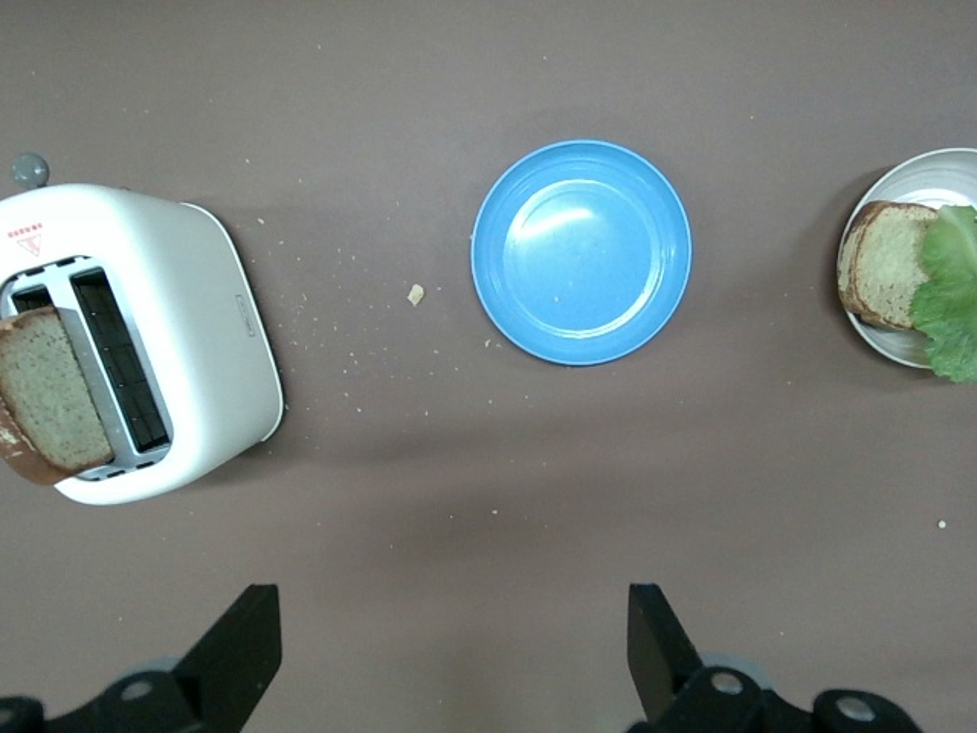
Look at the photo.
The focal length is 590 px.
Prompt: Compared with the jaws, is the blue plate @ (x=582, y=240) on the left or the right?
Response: right

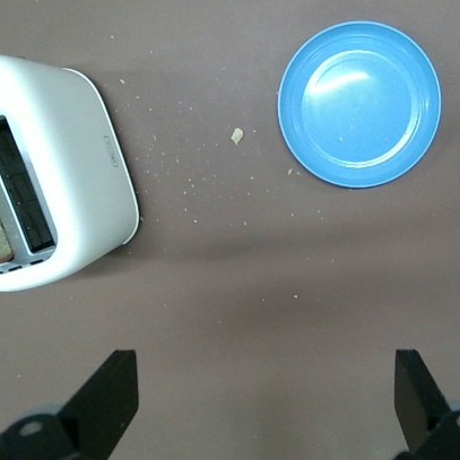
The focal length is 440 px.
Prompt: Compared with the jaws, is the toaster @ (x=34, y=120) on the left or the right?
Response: left

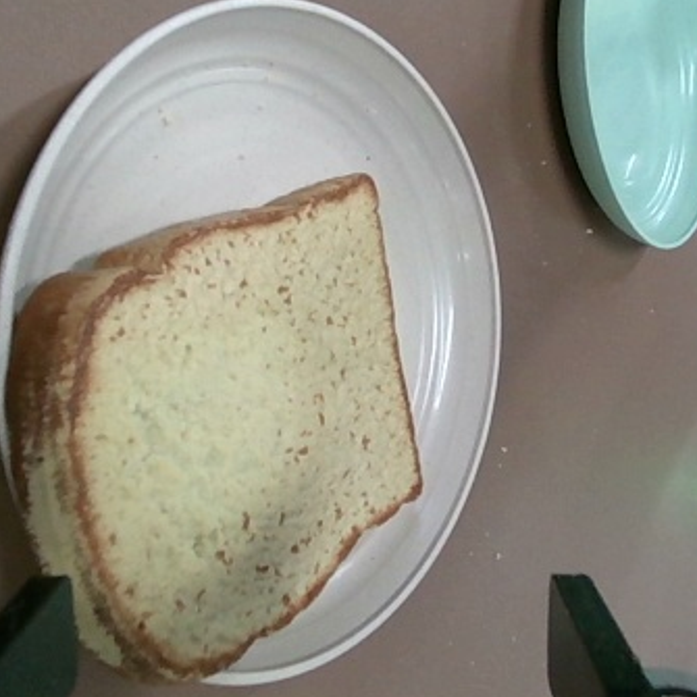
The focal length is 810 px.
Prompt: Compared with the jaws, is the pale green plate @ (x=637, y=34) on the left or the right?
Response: right

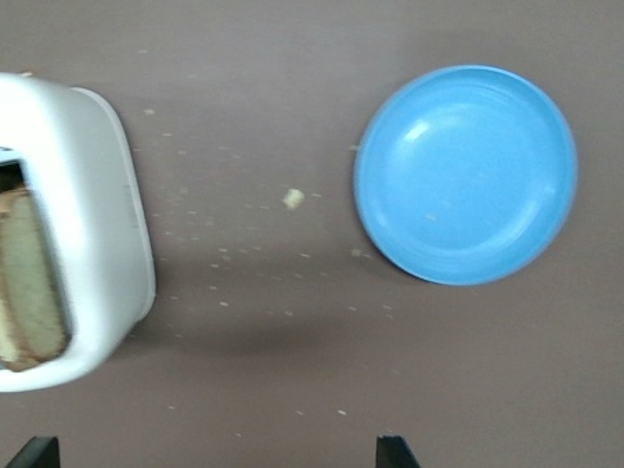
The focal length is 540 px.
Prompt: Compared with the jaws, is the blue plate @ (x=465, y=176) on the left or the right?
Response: right

